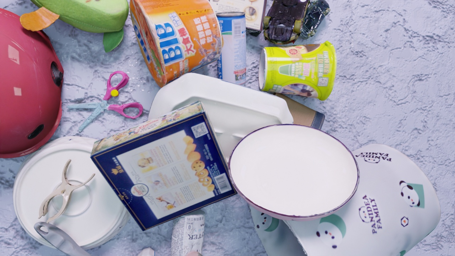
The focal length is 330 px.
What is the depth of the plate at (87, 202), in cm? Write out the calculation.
Endpoints: (15, 213), (129, 213)
Physical size ≈ 19.8 cm
Size in the image = 129 − 15 = 114 px
Distance from the camera = focal length × physical size ÷ size in the image = 330 × 19.8 ÷ 114 = 57.3 cm
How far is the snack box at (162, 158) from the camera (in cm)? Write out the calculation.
Endpoints: (112, 189), (220, 147)
Physical size ≈ 18.9 cm
Size in the image = √((220 − 112)² + (189 − 147)²) = 116 px
Distance from the camera = focal length × physical size ÷ size in the image = 330 × 18.9 ÷ 116 = 53.8 cm
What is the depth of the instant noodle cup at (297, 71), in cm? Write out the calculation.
Endpoints: (258, 71), (336, 71)
Physical size ≈ 14.4 cm
Size in the image = 336 − 258 = 78 px
Distance from the camera = focal length × physical size ÷ size in the image = 330 × 14.4 ÷ 78 = 60.9 cm
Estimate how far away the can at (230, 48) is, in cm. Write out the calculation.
Endpoints: (231, 11), (232, 83)
Physical size ≈ 12.8 cm
Size in the image = √((232 − 231)² + (83 − 11)²) = 72 px
Distance from the camera = focal length × physical size ÷ size in the image = 330 × 12.8 ÷ 72 = 58.7 cm
